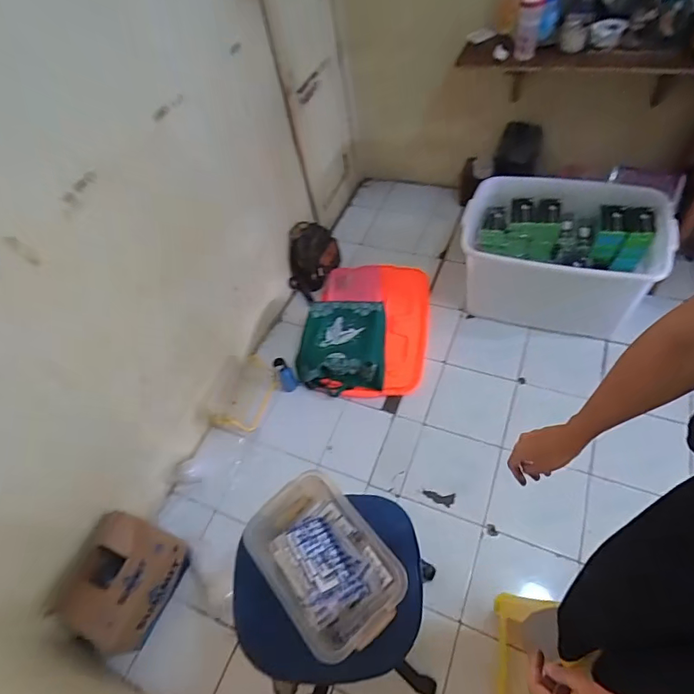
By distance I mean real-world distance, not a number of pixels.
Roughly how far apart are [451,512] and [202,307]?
124.9 centimetres

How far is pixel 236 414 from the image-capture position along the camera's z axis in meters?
1.704

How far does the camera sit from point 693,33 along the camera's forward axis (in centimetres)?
158.3

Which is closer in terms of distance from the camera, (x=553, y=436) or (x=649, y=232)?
(x=553, y=436)

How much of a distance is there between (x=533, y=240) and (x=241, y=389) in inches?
53.38

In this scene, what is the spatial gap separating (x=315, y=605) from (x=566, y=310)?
1.455 meters

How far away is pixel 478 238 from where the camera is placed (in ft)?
6.113

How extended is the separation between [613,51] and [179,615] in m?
2.566

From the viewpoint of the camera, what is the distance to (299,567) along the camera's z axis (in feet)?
2.998

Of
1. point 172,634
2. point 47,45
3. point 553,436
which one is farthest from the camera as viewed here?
point 172,634

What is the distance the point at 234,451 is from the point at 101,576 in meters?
0.558

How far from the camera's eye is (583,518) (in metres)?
1.445

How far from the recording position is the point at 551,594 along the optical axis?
1351mm

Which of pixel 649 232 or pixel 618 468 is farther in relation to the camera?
pixel 649 232

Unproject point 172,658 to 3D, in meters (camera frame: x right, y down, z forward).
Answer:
(-0.534, 0.951, 1.341)

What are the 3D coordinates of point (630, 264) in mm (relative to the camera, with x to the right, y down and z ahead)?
(1125, -328, 1745)

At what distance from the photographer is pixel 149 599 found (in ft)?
4.486

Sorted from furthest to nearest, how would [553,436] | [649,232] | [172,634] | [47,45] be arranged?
[649,232] → [172,634] → [47,45] → [553,436]

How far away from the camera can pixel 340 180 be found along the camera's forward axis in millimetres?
2594

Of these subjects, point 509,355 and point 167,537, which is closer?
point 167,537

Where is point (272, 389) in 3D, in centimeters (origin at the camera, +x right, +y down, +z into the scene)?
(-30.2, 16.9, 176.8)

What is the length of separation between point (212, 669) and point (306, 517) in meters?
0.769

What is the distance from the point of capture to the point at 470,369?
1810 millimetres
